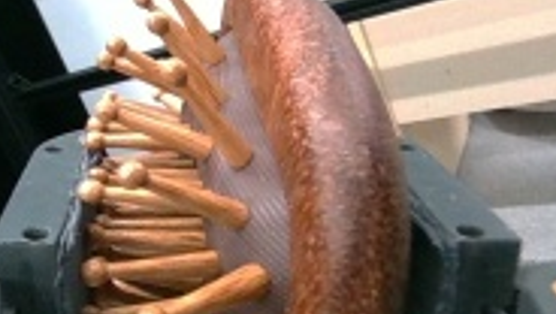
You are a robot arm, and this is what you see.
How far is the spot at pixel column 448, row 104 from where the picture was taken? The spot at pixel column 448, row 104 is at a depth of 142.6 centimeters.
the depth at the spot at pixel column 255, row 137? In this image, the depth of the spot at pixel column 255, row 137 is roughly 9.4 centimeters.
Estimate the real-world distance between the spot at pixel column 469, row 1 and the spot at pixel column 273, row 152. A string stretched from the spot at pixel column 469, row 1 to the spot at pixel column 273, row 152 would measure 128.8 centimeters.
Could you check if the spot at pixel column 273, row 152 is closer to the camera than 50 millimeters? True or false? False
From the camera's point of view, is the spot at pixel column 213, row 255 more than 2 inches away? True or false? True
